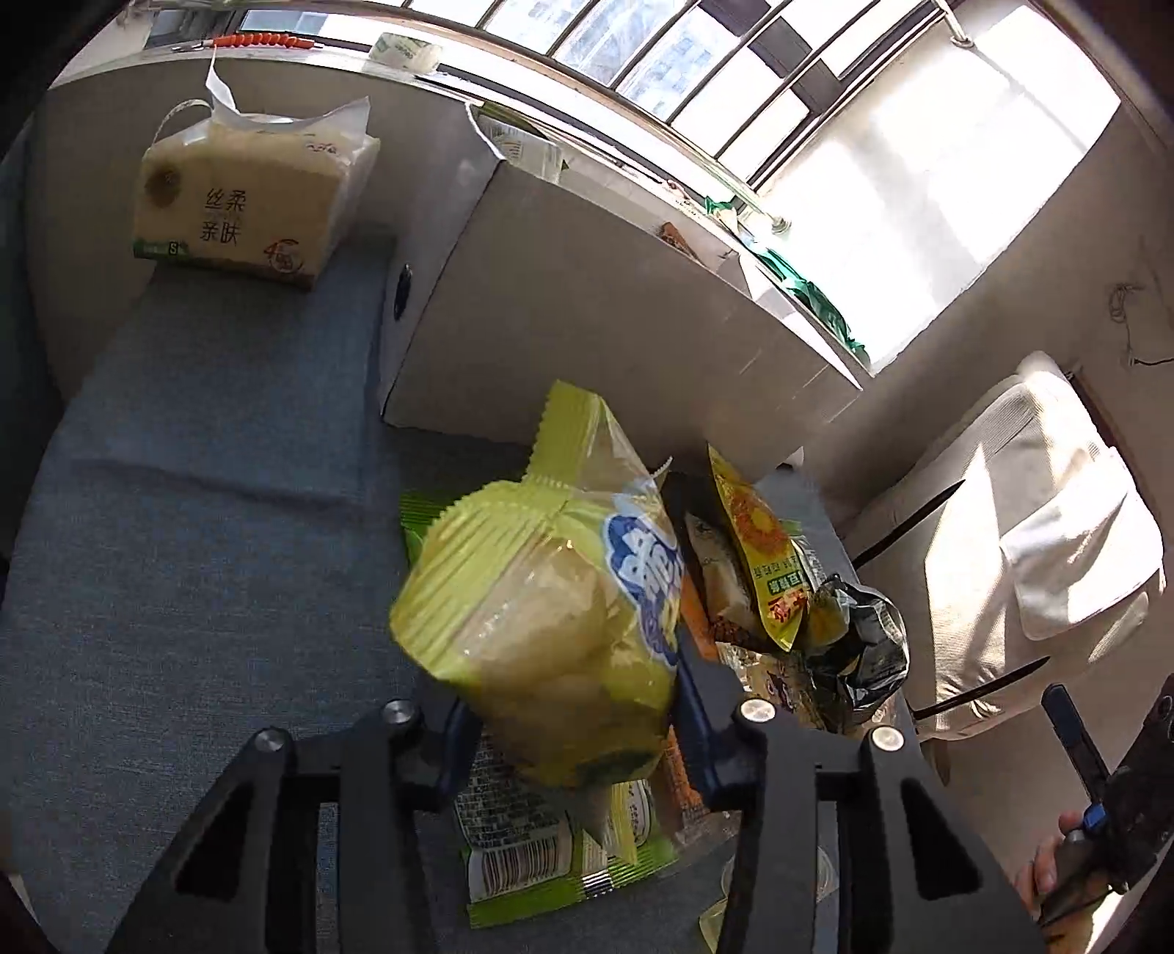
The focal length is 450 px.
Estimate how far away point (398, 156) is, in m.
0.232
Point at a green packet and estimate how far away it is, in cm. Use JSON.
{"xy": [527, 862], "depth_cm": 10.3}
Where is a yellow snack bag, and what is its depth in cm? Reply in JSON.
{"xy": [540, 601], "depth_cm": 7.5}
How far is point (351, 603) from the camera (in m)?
0.131
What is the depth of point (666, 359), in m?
0.204
